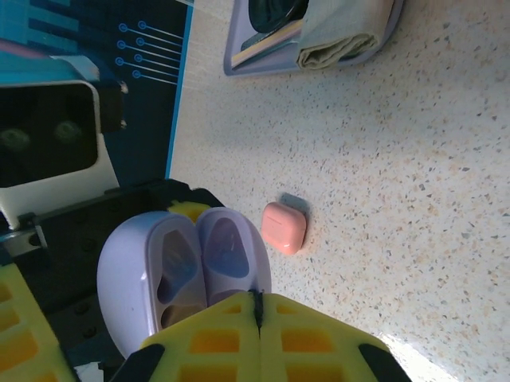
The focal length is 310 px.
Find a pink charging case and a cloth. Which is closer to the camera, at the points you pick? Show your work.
Pink charging case: at (284, 224), depth: about 30.0 cm
Cloth: at (340, 28), depth: about 21.4 cm
Depths: 21.4 < 30.0
Closer to the camera: cloth
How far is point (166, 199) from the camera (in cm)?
15.7
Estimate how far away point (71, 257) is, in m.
0.14
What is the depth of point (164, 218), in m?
0.09
